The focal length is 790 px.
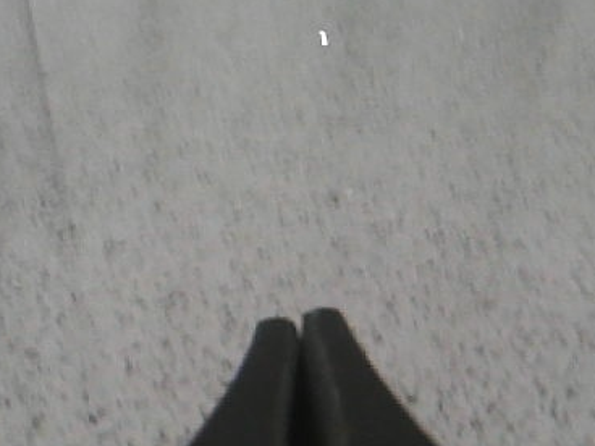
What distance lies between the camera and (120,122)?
33.9 cm

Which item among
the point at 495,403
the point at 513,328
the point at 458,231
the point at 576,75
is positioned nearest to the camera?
the point at 495,403

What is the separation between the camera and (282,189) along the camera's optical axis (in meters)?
0.29

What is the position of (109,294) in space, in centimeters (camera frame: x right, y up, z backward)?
(-5.6, -2.1, -24.1)

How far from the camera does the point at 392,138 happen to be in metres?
0.32

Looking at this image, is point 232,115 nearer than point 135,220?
No

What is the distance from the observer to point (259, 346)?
0.339 feet

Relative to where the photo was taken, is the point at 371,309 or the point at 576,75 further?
the point at 576,75

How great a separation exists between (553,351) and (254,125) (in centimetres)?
16.4

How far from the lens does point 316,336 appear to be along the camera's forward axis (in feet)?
0.34

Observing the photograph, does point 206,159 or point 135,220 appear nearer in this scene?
point 135,220

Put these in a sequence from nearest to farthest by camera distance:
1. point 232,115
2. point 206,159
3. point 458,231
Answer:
point 458,231
point 206,159
point 232,115

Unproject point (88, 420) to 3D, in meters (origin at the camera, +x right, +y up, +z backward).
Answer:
(-0.051, -0.048, -0.200)

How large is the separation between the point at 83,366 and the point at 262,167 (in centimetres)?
11.3

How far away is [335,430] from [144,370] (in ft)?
0.45

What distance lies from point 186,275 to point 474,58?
0.21m

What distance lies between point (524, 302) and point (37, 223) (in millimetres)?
162

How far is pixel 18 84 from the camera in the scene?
1.234 feet

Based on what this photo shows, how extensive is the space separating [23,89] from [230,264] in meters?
0.18

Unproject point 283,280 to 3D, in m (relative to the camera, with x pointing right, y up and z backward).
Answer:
(-0.004, -0.017, -0.243)

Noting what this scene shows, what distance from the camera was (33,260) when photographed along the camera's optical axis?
0.26 m

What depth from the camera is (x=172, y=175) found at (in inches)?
11.77

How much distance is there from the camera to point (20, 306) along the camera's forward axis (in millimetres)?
237
